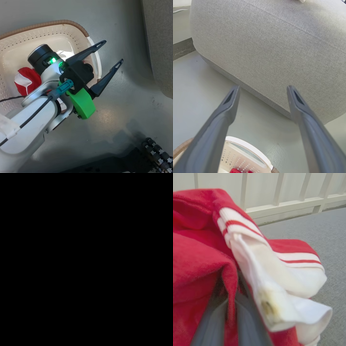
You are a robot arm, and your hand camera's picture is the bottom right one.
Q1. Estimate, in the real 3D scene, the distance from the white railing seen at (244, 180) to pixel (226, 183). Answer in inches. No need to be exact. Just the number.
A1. 10

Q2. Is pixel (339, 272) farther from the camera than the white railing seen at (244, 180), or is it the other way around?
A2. white railing seen at (244, 180)

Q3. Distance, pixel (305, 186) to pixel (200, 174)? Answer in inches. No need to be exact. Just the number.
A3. 23

